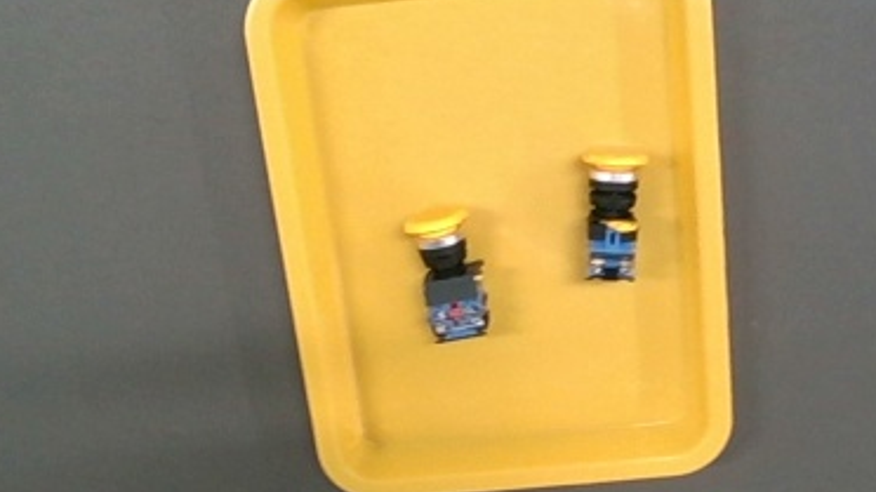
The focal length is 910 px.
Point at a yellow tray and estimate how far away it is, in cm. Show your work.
Position in the image: (432, 78)
Edge pixels: (281, 236), (719, 196)
Size in the image = sqrt((719 - 281)^2 + (236 - 196)^2) = 440 px
Physical size: about 26.4 cm
Distance = focal length * physical size / size in the image = 910 * 26.4 / 440 = 54.6 cm
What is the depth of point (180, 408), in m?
0.62
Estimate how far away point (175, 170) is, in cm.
57.5
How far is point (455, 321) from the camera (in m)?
0.56
